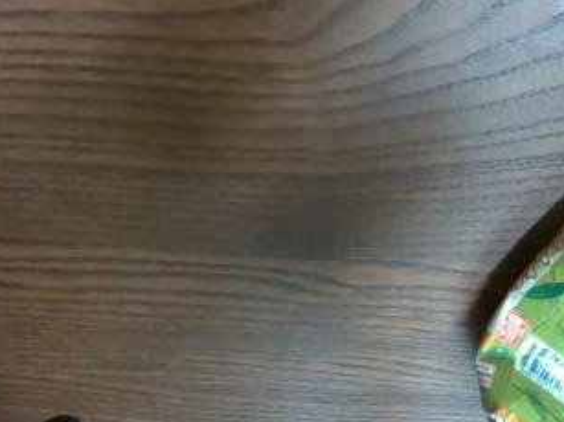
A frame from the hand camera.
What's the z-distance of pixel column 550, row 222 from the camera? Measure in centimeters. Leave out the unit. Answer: 26.3
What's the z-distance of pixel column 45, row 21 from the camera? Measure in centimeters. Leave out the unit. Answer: 27.9
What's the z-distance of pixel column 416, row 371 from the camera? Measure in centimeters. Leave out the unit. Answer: 29.7
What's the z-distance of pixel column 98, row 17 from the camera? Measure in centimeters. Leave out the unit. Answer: 27.5
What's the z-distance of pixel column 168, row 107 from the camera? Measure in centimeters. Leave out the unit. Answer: 28.0
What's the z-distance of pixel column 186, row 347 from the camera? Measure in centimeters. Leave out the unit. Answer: 31.4
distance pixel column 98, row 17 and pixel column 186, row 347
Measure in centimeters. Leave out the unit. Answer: 15.9
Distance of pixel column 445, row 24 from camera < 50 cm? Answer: yes
